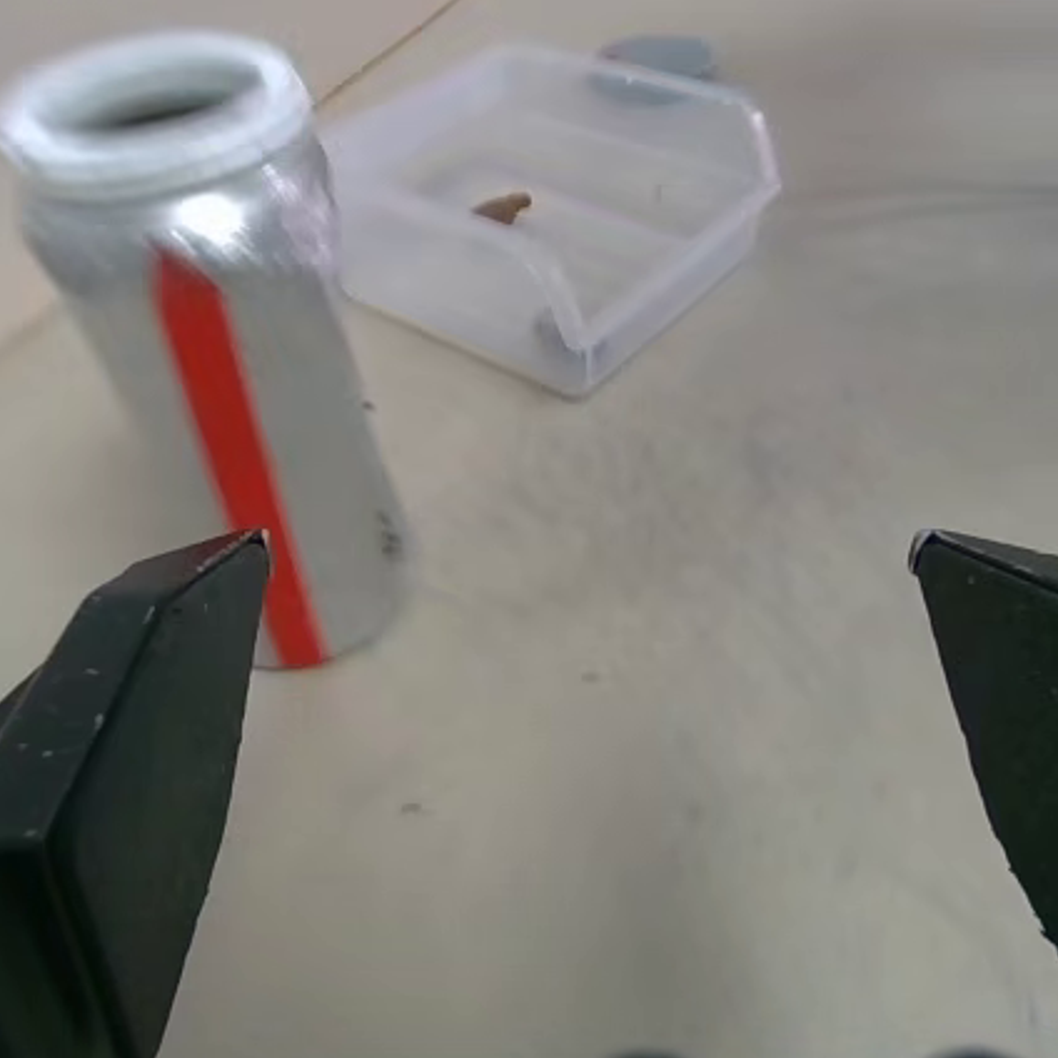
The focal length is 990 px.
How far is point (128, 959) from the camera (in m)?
0.065
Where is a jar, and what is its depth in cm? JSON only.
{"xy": [215, 345], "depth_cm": 14.4}
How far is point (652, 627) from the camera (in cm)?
18.3
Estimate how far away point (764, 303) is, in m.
0.248
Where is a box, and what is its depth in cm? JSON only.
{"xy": [565, 198], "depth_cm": 28.6}
